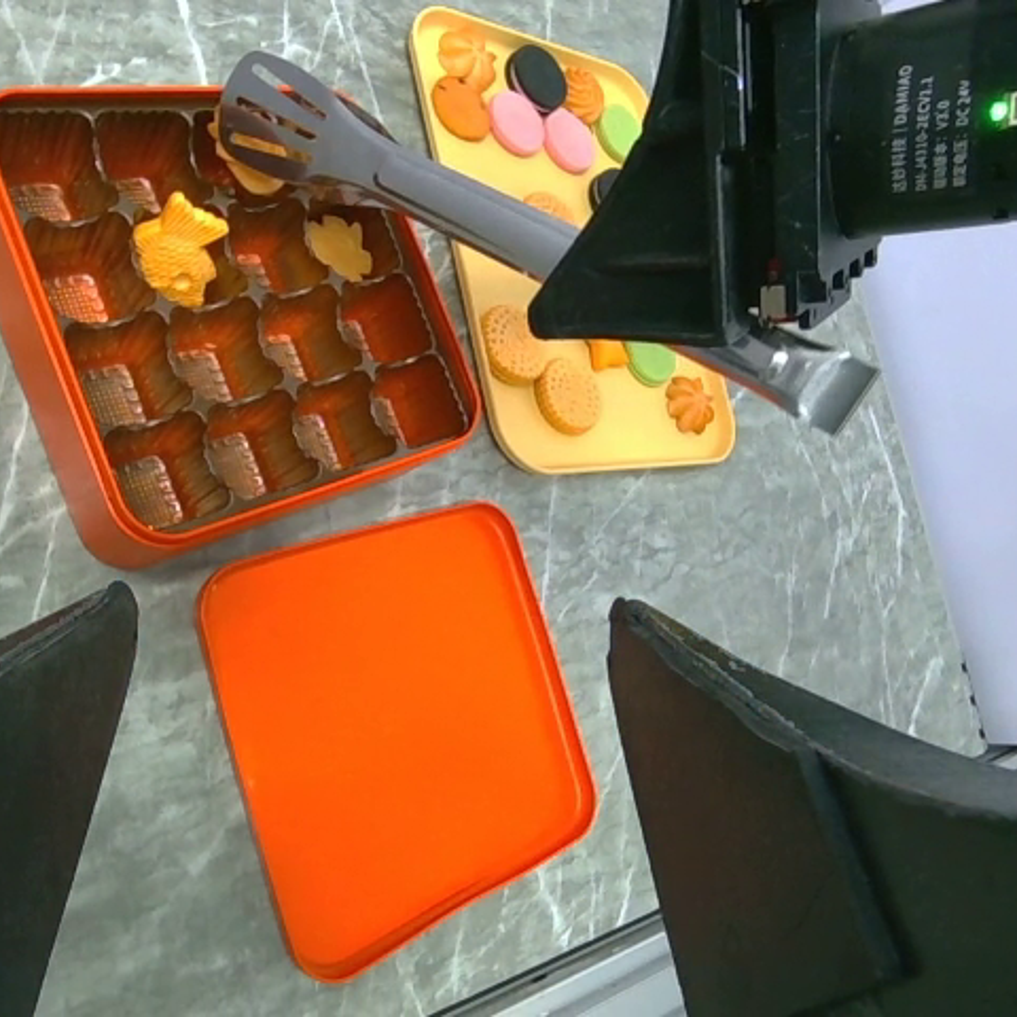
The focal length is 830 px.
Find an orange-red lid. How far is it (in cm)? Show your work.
Pixel: (407, 746)
Edges: (343, 535), (454, 909)
Size in pixels = √((454 - 343)² + (909 - 535)²) = 390 px
True size ≈ 18.6 cm
Distance from the camera = focal length × true size / size in pixels = 830 × 18.6 / 390 = 39.6 cm
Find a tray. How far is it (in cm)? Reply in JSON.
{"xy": [342, 386], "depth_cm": 38.8}
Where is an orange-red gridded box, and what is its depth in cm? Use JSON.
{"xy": [111, 528], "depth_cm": 31.0}
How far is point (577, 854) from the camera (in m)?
0.442
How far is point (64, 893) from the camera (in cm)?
12.1
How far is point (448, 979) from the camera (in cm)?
38.6
